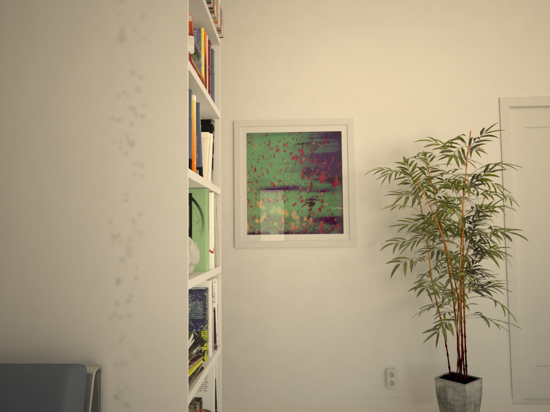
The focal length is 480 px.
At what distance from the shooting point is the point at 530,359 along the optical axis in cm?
315

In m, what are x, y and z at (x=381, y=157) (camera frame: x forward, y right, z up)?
(3.24, 0.72, 0.30)

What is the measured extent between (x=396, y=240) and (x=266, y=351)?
1136mm

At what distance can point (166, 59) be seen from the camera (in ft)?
5.05

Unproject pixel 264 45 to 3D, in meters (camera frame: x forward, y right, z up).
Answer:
(3.32, -0.07, 1.09)

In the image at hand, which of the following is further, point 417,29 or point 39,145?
point 417,29

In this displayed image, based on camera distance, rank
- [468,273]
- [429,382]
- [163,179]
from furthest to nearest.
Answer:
[429,382], [468,273], [163,179]

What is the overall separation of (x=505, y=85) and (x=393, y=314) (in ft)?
5.67

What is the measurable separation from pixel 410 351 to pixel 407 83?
1806mm

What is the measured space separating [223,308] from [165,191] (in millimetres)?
1859

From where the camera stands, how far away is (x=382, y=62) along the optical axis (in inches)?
129

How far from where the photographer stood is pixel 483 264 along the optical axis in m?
3.17

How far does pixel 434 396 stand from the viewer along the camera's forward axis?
313 cm

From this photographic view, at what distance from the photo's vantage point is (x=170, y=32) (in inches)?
60.8

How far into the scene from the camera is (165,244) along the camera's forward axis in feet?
4.92

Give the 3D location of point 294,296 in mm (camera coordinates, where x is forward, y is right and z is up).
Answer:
(3202, 132, -632)

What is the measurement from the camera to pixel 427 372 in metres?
3.14

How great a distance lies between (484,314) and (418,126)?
1.32 m

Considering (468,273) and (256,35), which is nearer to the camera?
(468,273)

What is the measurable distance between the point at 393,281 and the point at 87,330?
2.19 meters

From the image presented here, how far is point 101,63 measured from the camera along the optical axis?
155cm

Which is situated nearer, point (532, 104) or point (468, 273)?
point (468, 273)

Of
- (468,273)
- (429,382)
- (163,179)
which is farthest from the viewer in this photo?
(429,382)
